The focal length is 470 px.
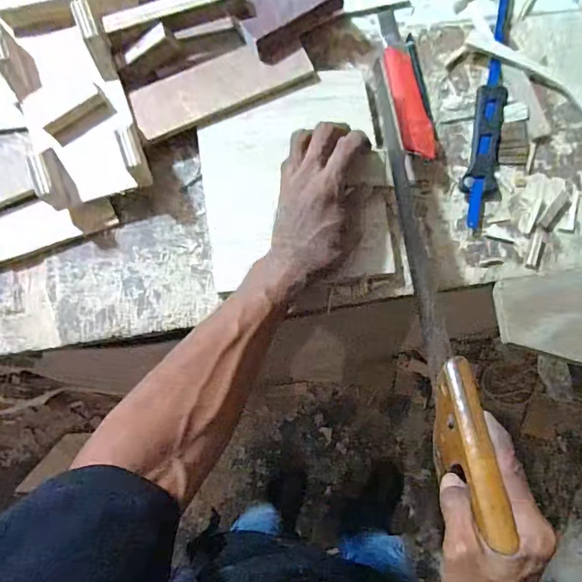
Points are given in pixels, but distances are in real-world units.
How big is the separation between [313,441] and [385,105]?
966mm

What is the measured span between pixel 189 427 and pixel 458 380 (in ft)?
0.628

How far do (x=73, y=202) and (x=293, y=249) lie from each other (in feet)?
0.719

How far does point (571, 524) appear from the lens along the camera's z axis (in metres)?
1.180

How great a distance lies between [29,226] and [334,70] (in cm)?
33.3

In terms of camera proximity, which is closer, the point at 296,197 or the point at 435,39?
the point at 296,197

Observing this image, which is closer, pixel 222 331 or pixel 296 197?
pixel 222 331

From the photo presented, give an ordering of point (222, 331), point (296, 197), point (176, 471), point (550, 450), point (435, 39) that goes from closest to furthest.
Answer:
1. point (176, 471)
2. point (222, 331)
3. point (296, 197)
4. point (435, 39)
5. point (550, 450)

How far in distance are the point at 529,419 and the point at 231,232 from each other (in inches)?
45.08

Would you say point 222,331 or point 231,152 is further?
point 231,152

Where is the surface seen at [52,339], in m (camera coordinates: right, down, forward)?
(-0.224, 0.052, 0.478)

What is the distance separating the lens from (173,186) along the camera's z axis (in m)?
0.508

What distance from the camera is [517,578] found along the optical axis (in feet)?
0.860

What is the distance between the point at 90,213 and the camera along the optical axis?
0.495m

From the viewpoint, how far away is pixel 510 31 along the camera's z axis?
0.551 metres

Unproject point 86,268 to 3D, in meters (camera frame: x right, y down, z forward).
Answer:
(-0.194, -0.016, 0.493)

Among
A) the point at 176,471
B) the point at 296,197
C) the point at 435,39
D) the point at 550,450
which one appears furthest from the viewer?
the point at 550,450

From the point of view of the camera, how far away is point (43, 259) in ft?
1.632

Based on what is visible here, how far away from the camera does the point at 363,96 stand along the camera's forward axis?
1.681 ft

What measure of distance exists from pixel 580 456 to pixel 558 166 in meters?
1.089

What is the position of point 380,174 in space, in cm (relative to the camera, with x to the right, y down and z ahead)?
(8.9, -10.7, 47.2)

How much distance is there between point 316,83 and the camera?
515mm

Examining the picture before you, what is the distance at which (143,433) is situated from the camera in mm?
298
